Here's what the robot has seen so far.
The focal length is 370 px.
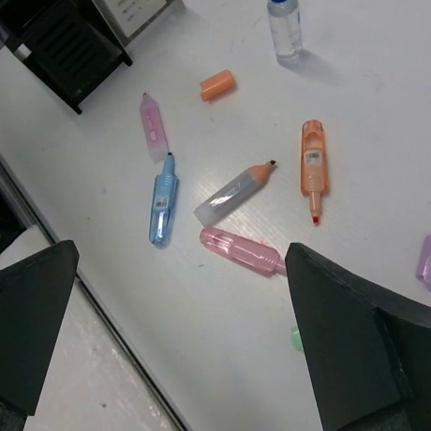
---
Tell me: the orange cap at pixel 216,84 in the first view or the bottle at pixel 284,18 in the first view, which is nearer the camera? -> The bottle is nearer the lens.
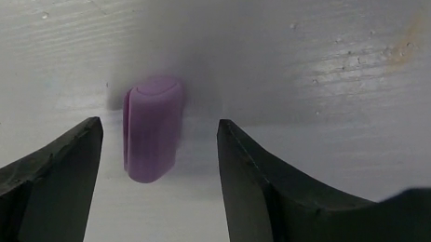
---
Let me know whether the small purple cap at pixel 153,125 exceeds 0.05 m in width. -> nope
